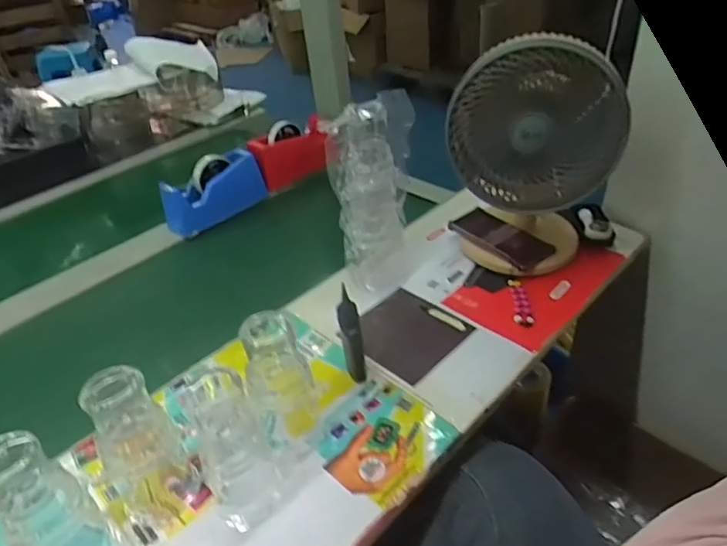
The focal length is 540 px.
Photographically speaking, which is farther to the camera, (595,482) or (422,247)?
(595,482)

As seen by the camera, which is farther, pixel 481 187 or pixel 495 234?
pixel 495 234

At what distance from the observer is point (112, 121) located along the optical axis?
1260 mm

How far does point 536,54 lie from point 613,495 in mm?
924

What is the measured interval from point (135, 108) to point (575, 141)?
41.77 inches

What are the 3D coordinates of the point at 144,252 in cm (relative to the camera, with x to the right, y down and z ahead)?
(-40.1, -3.8, 98.5)

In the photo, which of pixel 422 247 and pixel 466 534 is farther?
pixel 422 247

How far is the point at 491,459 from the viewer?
645 millimetres

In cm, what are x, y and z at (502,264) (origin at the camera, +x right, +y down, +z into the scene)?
(21.4, -1.4, 82.5)

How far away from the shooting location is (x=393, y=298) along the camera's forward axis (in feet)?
2.71

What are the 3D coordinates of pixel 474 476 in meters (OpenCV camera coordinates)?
(0.129, 0.236, 0.624)

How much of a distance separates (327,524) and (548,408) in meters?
0.75

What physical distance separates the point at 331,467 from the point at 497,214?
52.6cm

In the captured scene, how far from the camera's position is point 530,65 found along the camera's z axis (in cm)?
66.2

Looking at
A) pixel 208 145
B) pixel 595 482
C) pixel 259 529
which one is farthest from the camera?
pixel 208 145

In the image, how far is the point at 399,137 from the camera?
728mm

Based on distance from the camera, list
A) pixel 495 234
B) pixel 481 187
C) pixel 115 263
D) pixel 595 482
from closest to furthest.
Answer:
1. pixel 481 187
2. pixel 495 234
3. pixel 115 263
4. pixel 595 482

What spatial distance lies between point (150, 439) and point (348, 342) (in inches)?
9.81

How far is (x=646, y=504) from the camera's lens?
1.09 metres

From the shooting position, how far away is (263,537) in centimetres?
56.1

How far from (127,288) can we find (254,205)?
27.8 cm

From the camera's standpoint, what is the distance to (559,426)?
115.7 cm

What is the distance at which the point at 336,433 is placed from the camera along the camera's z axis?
0.64m
